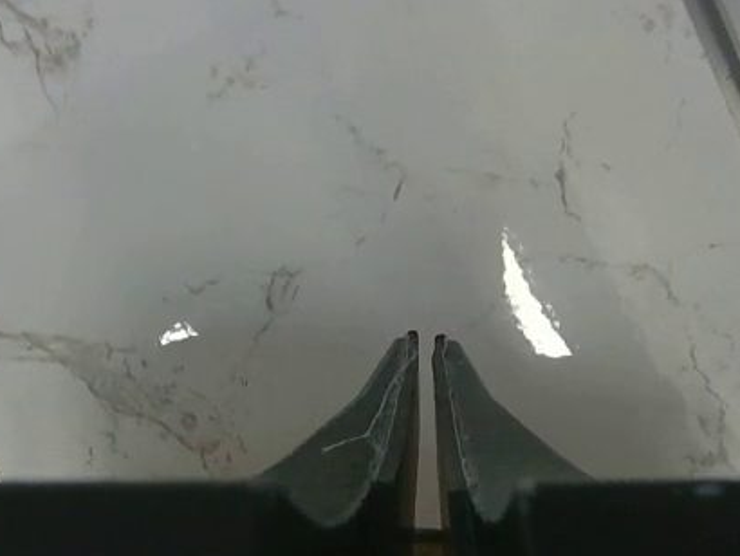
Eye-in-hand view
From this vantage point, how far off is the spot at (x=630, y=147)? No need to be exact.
158 millimetres
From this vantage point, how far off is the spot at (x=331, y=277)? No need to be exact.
171 millimetres
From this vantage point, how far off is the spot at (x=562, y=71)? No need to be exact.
154 millimetres
